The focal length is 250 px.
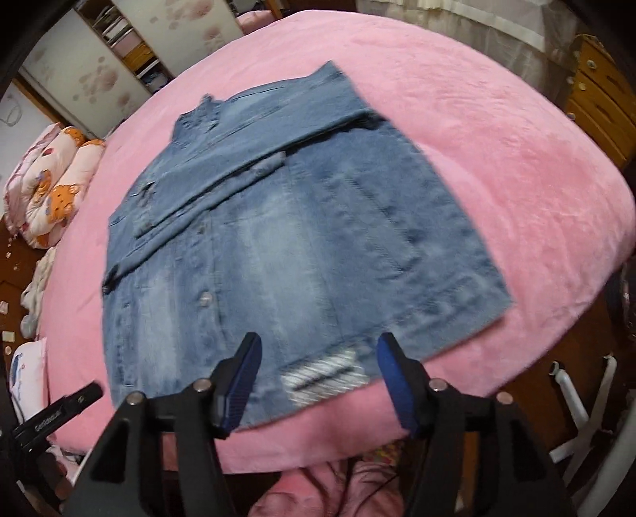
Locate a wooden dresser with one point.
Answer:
[596, 92]

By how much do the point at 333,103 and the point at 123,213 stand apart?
0.487 metres

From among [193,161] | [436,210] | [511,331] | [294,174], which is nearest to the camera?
[511,331]

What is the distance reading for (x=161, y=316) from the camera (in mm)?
269

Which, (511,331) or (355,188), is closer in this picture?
(511,331)

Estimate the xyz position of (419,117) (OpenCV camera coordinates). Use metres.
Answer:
(0.133, -0.208, 0.255)

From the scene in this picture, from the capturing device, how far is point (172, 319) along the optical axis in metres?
0.261

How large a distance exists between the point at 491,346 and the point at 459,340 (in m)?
0.036

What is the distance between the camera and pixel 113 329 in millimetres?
292

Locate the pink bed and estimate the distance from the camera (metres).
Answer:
(496, 167), 0.204 metres

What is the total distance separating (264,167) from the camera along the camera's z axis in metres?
0.291

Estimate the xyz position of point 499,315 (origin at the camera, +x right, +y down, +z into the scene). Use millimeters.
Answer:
(155, 35, 165)

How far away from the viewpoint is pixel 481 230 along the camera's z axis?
0.626ft

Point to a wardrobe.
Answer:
(119, 55)

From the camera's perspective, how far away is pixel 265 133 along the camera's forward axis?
32.4cm

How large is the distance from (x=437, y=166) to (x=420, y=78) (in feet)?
0.739

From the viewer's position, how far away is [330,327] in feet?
0.655

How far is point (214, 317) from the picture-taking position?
0.240 metres

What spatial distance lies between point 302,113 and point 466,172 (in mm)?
249

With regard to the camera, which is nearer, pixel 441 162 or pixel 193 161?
pixel 441 162
